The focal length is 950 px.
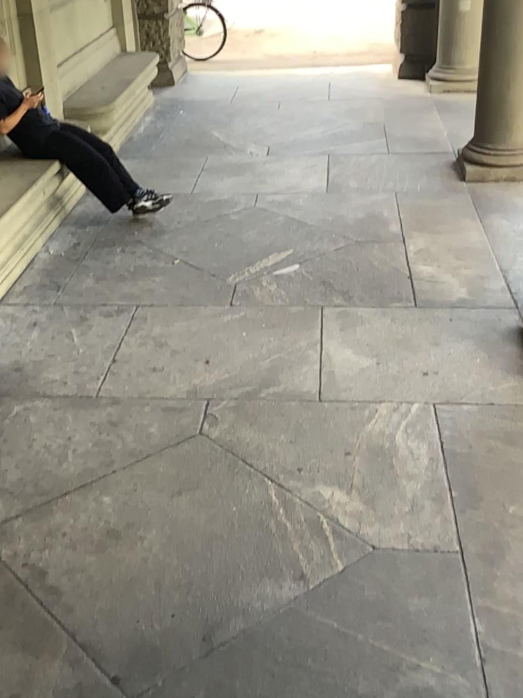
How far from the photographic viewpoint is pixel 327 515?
346 cm

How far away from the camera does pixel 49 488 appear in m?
3.63

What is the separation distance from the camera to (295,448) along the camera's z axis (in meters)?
3.85

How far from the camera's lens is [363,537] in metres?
3.34

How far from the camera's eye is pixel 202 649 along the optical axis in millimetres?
2876

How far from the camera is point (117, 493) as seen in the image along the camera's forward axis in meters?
3.59

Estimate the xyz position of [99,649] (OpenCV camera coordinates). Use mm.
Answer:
(-486, 898, 2878)

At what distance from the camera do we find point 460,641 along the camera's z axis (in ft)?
9.50

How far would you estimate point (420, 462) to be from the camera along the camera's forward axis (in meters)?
3.76

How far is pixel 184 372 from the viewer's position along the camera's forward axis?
14.6 ft
